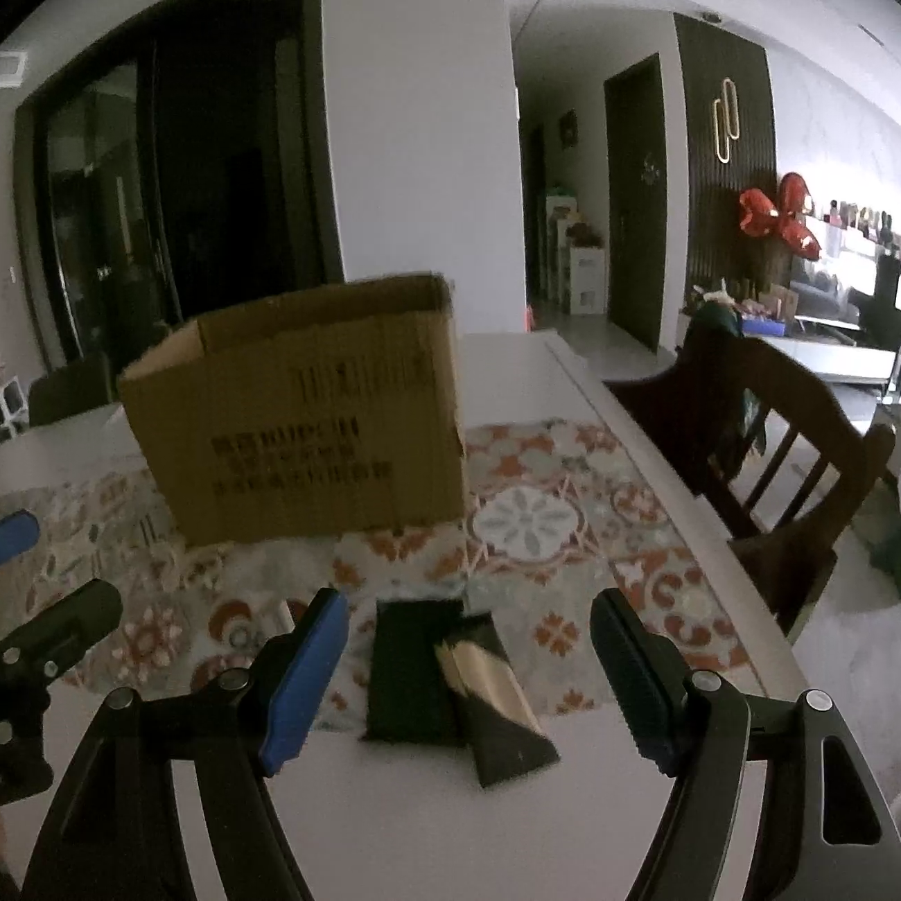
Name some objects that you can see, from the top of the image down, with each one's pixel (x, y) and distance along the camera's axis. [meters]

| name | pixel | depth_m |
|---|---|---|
| red balloon | [760, 217] | 1.642 |
| cardboard box | [586, 292] | 3.201 |
| cardboard box | [782, 302] | 1.806 |
| cardboard box | [332, 409] | 0.240 |
| brown wooden chair | [705, 413] | 0.534 |
| dark green notebook | [410, 700] | 0.188 |

